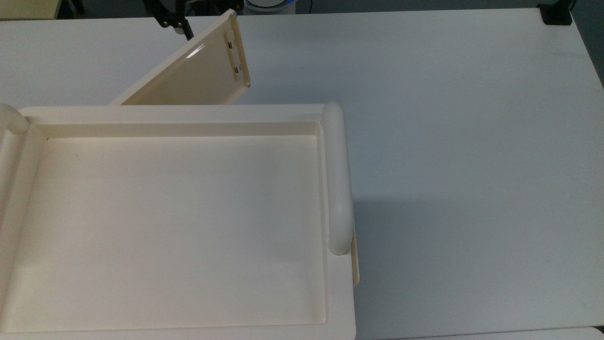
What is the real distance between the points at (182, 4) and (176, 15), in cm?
2.2
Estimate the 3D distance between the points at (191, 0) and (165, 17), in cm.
4.4
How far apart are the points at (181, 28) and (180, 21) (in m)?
0.02
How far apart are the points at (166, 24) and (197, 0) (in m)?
0.06
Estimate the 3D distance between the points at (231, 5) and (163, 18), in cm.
9.6
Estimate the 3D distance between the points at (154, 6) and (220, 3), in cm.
8.8
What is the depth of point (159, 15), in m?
0.58
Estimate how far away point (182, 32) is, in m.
0.61
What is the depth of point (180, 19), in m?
0.58
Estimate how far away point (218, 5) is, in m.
0.57
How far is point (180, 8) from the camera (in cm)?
56.8
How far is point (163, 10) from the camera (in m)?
0.59
